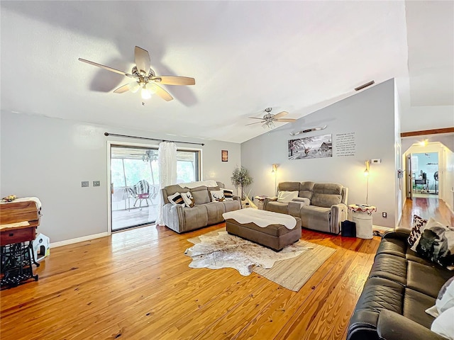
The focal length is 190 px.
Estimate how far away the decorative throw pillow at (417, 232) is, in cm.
222.3
